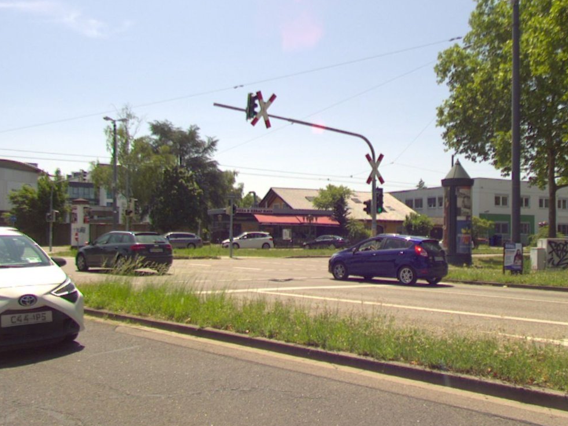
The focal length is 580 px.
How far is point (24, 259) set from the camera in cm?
838

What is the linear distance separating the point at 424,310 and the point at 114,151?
43564 millimetres

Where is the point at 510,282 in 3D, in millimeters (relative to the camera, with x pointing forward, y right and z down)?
(16594, 6727, 2004)

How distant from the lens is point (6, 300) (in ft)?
25.1

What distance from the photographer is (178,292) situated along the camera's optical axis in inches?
346

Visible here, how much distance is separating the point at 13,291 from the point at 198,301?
2468mm

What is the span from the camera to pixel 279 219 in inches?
2434

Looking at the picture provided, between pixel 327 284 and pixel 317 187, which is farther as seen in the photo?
pixel 317 187

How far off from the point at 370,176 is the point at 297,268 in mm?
4706

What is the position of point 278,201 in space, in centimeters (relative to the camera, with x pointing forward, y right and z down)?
(7787, -62, -149)

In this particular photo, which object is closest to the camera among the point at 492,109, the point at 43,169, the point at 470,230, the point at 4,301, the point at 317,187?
the point at 4,301

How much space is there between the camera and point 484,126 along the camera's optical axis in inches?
1276

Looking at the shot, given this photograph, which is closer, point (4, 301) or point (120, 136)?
point (4, 301)

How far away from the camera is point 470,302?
11.2 metres

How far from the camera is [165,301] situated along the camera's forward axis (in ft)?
28.9

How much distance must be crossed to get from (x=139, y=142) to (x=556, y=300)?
5170 cm

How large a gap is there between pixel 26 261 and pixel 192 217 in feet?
165

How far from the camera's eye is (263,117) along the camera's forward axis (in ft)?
67.3

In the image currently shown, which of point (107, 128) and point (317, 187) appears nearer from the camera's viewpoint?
point (107, 128)

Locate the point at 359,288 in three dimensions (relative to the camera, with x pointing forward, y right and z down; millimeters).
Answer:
(13803, 1834, 1773)

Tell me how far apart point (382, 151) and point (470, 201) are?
8.42 meters

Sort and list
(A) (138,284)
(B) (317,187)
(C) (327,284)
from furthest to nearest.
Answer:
(B) (317,187) > (C) (327,284) > (A) (138,284)

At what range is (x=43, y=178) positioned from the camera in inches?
2389
